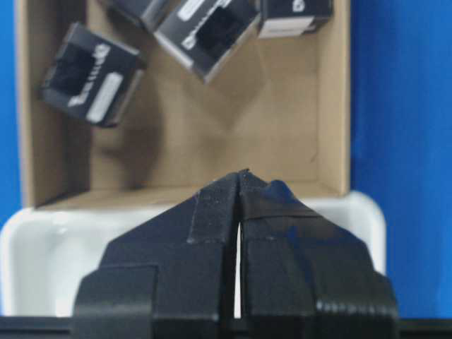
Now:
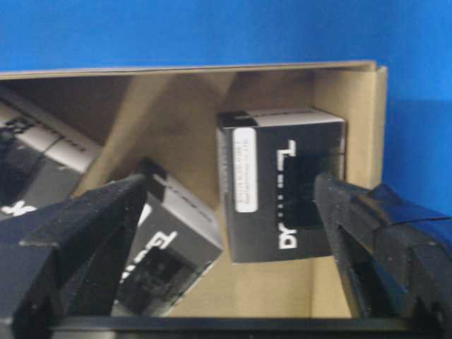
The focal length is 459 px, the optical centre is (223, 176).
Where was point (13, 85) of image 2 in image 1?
out of view
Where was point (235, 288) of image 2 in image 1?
[263, 87]
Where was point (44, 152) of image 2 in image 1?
out of view
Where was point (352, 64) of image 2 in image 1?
out of view
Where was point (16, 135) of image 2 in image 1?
out of view
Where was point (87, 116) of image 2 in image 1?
out of view
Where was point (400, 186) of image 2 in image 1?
[372, 16]
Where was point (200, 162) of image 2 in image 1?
out of view
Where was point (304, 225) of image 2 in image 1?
out of view
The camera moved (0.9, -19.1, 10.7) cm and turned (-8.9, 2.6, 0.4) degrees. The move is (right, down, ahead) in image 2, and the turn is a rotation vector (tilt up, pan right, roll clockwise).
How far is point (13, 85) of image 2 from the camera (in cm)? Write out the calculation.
Match in image 1: out of view, so can't triangulate
Estimated depth ≈ 21.3 cm
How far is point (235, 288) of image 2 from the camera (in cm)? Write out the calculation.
Match in image 1: (263, 87)
Lens distortion: small
Without the rotation = (263, 87) rotated by (8.9, -2.6, -0.4) degrees = (242, 10)
Parallax in y = 10 − 288 = -278 px
Pixels from centre = 10 − 176 = -166 px
Depth = (focal length × move down − pixels from centre × move ahead) / parallax = (459 × (-19.1) − (-166) × 10.7) / (-278) = (-8766.9 − (-1776.2)) / (-278) = -6990.7 / (-278) = 25.1 cm
